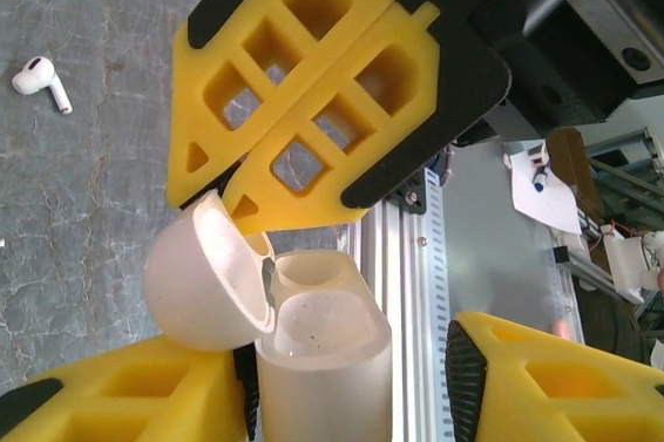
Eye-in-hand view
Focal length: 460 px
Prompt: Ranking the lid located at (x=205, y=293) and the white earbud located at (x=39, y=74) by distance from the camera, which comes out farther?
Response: Of the lid located at (x=205, y=293) and the white earbud located at (x=39, y=74), the more distant from the viewpoint is the white earbud.

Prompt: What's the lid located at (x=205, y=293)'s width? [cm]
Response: The estimated width of the lid located at (x=205, y=293) is 2.2 centimetres.

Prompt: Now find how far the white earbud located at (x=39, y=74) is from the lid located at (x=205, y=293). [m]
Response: The straight-line distance between the lid located at (x=205, y=293) and the white earbud located at (x=39, y=74) is 0.248 metres.

